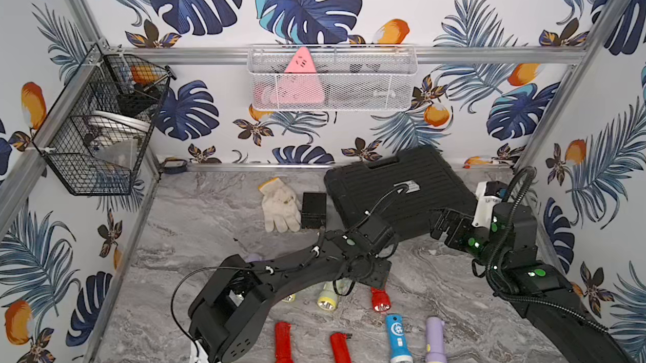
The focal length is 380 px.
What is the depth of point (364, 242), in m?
0.727
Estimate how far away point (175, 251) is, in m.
1.045
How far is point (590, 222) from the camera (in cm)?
95.3
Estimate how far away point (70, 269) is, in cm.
85.9
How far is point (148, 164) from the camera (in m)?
1.219
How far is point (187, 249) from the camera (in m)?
1.058
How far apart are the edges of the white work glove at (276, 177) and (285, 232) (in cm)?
19.6
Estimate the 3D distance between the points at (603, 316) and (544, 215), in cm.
34.2
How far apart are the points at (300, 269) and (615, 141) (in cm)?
80.0
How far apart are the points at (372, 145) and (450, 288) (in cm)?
50.7
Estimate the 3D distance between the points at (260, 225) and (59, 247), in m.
0.479
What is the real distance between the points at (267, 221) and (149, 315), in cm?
38.5
